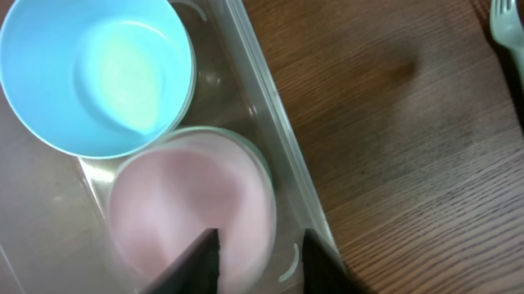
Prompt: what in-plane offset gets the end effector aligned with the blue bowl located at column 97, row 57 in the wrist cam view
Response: left: 12.8 cm, up: 4.5 cm

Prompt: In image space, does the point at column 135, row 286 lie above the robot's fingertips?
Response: no

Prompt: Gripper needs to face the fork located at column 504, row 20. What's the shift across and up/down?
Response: right: 21.0 cm, up: 7.0 cm

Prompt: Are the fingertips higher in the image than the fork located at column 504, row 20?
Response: no

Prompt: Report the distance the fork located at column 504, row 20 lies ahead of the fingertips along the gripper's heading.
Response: 18.4 cm

